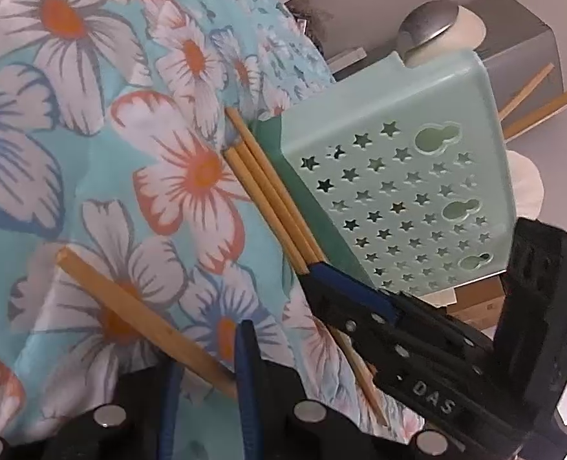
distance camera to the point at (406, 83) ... 18 cm
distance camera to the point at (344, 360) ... 23 cm
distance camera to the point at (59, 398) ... 7 cm
